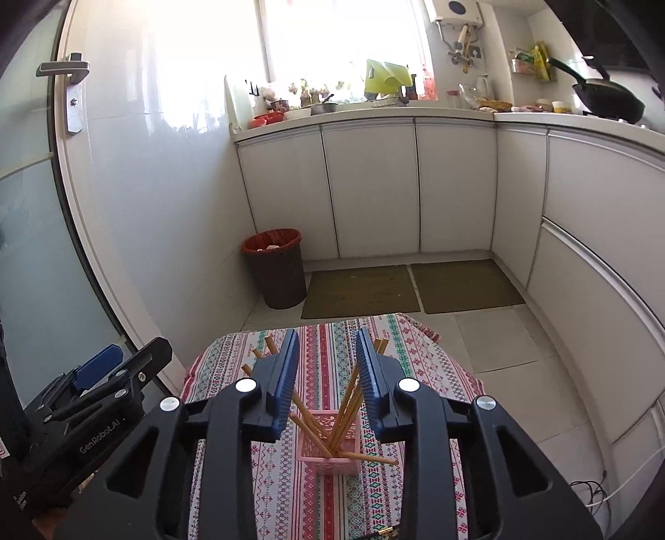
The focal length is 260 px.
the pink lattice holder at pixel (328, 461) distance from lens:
0.245 m.
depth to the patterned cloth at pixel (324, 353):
0.523 m.
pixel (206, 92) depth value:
0.740 m.
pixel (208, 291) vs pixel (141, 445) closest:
Pixel (141, 445).
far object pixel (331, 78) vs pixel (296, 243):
Pixel (331, 78).
